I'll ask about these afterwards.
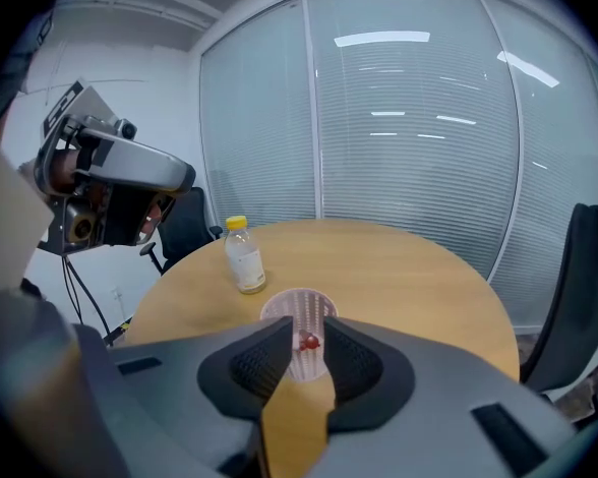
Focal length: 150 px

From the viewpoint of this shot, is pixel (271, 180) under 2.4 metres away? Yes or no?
Yes
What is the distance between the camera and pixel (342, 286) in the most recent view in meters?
The photo places pixel (342, 286) in the most recent view at a depth of 0.345 metres.
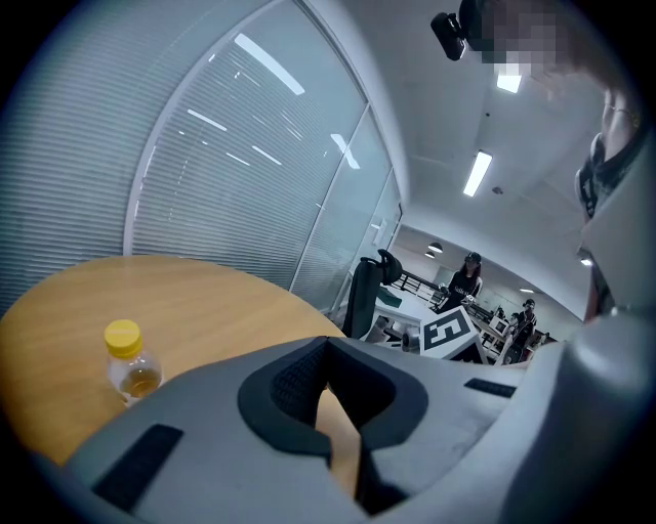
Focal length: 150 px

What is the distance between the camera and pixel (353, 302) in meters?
The scene depth at pixel (353, 302) is 0.636 metres.
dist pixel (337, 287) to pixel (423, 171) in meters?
The direct distance between pixel (337, 287) and pixel (423, 171) works out to 3.383 metres.
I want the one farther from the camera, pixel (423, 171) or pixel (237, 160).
Looking at pixel (423, 171) and pixel (237, 160), the one further back is pixel (423, 171).
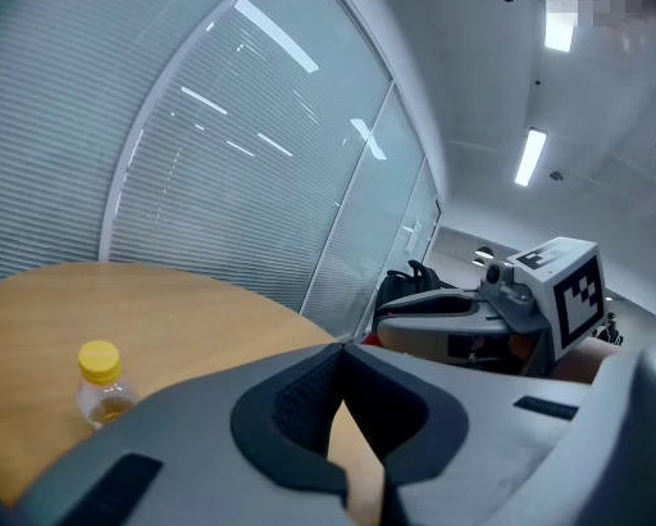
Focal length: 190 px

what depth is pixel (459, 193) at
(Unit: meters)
From the viewpoint of this photo, pixel (459, 193) is 3.405 metres away.
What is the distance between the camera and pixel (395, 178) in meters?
The distance from the camera to pixel (395, 178) comes out to 1.652 metres.
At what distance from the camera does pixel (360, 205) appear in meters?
From the viewpoint of this photo, pixel (360, 205) is 1.425 metres away.
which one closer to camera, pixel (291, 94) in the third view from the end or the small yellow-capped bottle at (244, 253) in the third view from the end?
Pixel (291, 94) in the third view from the end and the small yellow-capped bottle at (244, 253) in the third view from the end differ in depth, and the closer of them is the small yellow-capped bottle at (244, 253) in the third view from the end.
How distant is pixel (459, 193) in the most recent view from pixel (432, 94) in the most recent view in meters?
A string stretched from pixel (432, 94) in the most recent view to pixel (459, 193) in the most recent view would measure 2.460 metres.
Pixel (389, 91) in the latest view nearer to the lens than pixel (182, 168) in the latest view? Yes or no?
No
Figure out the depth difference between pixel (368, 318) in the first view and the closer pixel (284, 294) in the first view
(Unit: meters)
The front-to-back separation from pixel (284, 294) in the first view back to pixel (368, 318) in the first view is 0.056 metres.
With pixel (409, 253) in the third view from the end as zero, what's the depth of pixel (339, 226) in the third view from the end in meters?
The distance from the camera to pixel (339, 226) in the third view from the end minus the distance to pixel (409, 253) in the third view from the end comes out to 0.311 metres.
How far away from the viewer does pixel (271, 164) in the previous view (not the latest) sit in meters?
The scene depth at pixel (271, 164) in the previous view (not the latest) is 0.749 metres.
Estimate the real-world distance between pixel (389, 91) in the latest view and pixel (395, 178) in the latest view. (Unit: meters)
The actual distance between pixel (389, 91) in the latest view and pixel (395, 178) in the latest view is close to 0.765 metres.
